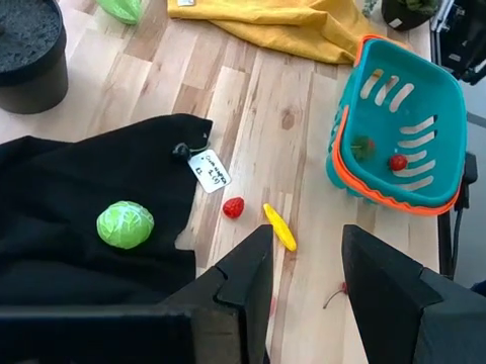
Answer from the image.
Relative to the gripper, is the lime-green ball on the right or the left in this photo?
left
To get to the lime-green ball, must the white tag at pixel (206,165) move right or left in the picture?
left
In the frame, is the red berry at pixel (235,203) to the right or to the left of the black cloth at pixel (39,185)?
right
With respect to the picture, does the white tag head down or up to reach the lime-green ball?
down
